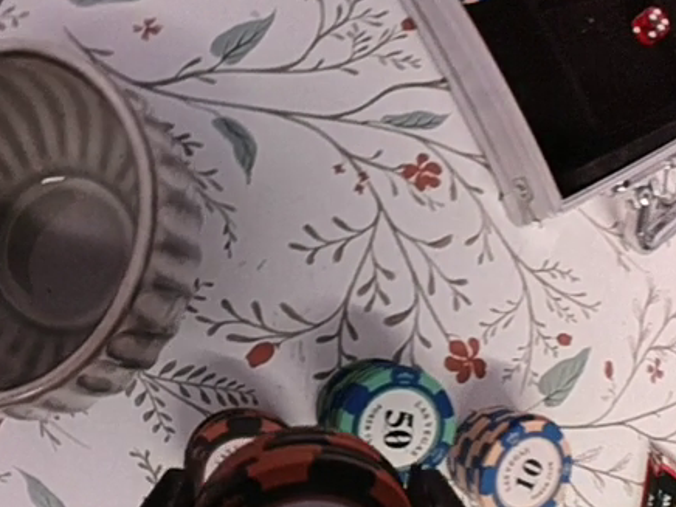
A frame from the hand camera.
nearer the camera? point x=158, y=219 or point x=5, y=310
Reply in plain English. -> Between point x=5, y=310 and point x=158, y=219, the nearer to the camera turns out to be point x=158, y=219.
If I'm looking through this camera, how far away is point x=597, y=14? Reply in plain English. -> The distance from the camera to point x=597, y=14 is 23.8 cm.
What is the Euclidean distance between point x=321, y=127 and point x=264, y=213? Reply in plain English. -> A string stretched from point x=321, y=127 to point x=264, y=213 would measure 4.1 cm.
